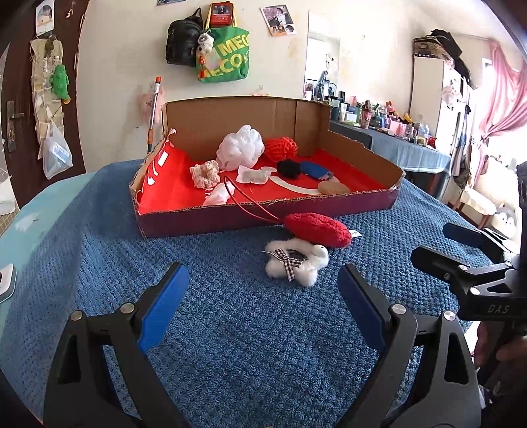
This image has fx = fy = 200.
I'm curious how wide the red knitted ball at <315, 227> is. about 3.0 cm
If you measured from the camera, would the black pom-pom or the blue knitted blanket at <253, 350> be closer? the blue knitted blanket
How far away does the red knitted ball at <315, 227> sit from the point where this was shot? about 19.3 cm
